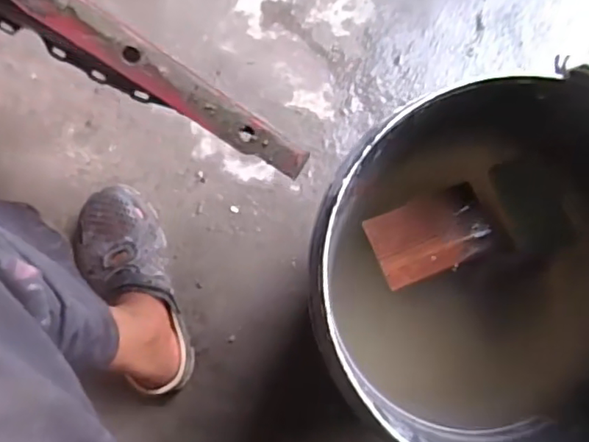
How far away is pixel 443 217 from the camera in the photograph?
0.569 m

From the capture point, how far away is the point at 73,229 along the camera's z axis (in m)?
0.772

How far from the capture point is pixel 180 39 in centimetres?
83.0

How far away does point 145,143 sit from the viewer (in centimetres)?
81.8

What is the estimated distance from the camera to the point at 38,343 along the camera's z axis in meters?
0.388

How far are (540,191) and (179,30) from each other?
1.793 ft

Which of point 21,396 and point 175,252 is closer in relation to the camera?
point 21,396

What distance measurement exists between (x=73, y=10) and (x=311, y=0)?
1.697 ft

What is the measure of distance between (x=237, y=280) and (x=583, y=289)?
41.8 centimetres

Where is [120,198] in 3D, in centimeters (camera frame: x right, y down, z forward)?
(-22.5, -2.9, 76.8)

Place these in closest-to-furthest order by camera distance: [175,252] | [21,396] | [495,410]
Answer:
[21,396], [495,410], [175,252]

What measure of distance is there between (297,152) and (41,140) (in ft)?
1.707

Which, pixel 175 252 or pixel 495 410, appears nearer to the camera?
pixel 495 410

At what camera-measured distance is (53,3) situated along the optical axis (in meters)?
0.378

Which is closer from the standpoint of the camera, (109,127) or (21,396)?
(21,396)

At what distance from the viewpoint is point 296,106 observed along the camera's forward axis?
80.8cm

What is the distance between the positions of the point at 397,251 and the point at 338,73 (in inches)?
13.85

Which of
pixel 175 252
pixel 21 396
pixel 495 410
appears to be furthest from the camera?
pixel 175 252

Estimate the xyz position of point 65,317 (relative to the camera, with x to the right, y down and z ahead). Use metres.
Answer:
(-0.176, 0.074, 0.460)

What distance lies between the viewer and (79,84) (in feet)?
2.722

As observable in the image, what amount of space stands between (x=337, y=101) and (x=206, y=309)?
1.097ft

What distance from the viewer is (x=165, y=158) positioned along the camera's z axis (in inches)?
31.98

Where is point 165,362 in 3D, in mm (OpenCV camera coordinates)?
(-152, 167, 702)
